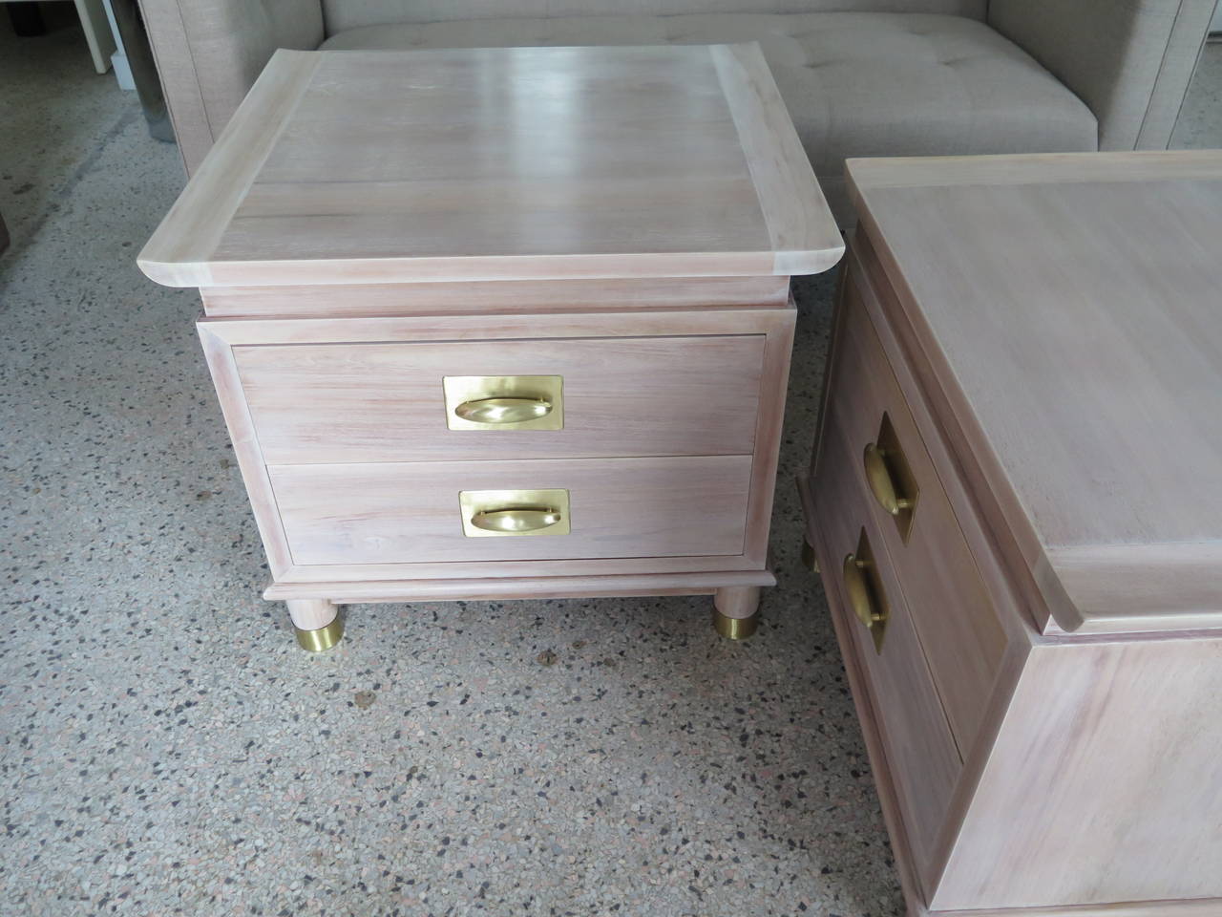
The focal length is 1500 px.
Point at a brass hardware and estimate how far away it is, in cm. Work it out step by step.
Pixel: (891, 479)
Opposite edges: (882, 415), (907, 542)
Apparent size = √((907 - 882)² + (542 - 415)²) = 129 px
True size ≈ 10.6 cm
Depth = focal length × true size / apparent size = 1500 × 10.6 / 129 = 123.3 cm
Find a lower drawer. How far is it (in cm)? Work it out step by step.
Pixel: (440, 518)
Opposite edges: (279, 510), (745, 502)
Apparent size = √((745 - 279)² + (510 - 502)²) = 466 px
True size ≈ 42.5 cm
Depth = focal length × true size / apparent size = 1500 × 42.5 / 466 = 136.8 cm
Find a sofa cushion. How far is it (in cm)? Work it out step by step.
Pixel: (836, 79)
Opposite edges: (323, 43), (1092, 117)
Apparent size = √((1092 - 323)² + (117 - 43)²) = 773 px
True size ≈ 92.9 cm
Depth = focal length × true size / apparent size = 1500 × 92.9 / 773 = 180.3 cm
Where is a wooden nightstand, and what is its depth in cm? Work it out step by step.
Pixel: (506, 319)
Opposite edges: (149, 275), (790, 314)
Apparent size = √((790 - 149)² + (314 - 275)²) = 642 px
True size ≈ 56.1 cm
Depth = focal length × true size / apparent size = 1500 × 56.1 / 642 = 131.1 cm
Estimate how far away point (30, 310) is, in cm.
201.2
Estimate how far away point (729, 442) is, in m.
1.330
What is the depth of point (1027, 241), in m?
1.236
